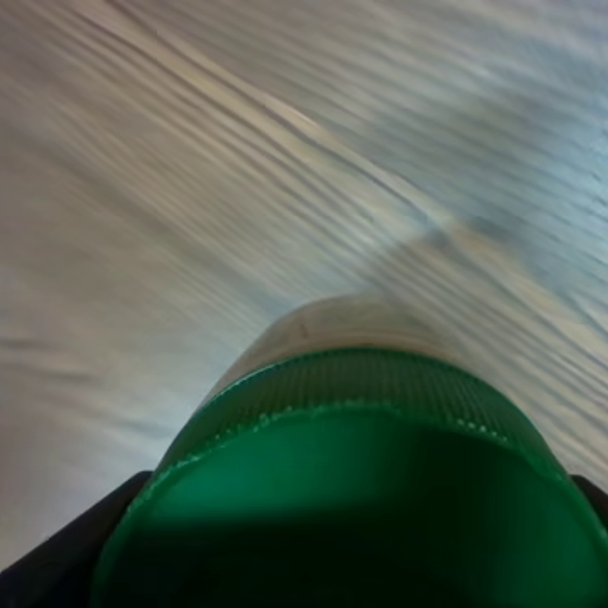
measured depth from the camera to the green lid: 6.6cm.
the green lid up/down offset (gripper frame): Up: 2.4cm.
